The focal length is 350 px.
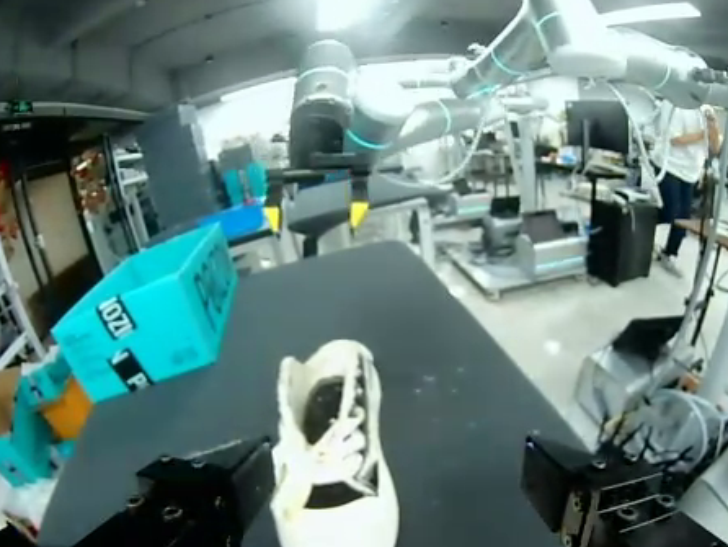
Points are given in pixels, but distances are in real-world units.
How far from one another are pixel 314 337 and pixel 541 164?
2.263 metres

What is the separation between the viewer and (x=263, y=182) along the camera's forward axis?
6.668ft

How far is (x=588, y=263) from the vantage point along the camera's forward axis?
194.8 cm

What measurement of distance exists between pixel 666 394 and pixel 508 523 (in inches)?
33.30

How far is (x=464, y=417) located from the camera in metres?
0.316

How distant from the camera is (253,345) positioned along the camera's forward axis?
0.533 metres

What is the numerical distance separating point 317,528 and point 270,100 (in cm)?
544.4

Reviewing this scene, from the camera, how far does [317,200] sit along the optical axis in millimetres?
1822

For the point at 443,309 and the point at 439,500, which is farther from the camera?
the point at 443,309

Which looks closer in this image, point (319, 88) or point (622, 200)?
point (319, 88)

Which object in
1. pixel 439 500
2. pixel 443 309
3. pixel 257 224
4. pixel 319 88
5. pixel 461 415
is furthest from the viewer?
pixel 257 224

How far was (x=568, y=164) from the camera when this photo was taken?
2.035 meters

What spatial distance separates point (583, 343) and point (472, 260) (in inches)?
41.94

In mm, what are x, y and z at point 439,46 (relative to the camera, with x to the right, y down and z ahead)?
(992, -3388, 4199)

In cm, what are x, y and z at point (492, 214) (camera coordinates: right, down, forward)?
(94.6, -46.2, 244.9)

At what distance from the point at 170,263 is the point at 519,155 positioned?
213.2cm

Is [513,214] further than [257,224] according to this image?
Yes

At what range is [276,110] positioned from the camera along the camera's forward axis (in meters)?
4.696

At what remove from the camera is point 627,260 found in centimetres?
172.3

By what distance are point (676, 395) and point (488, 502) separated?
851 millimetres

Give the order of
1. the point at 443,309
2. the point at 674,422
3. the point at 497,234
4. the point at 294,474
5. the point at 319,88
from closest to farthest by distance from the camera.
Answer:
1. the point at 294,474
2. the point at 319,88
3. the point at 443,309
4. the point at 674,422
5. the point at 497,234

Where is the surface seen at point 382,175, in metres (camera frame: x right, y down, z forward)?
(0.120, -0.685, 2.342)

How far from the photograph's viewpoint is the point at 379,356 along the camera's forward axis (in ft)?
1.446
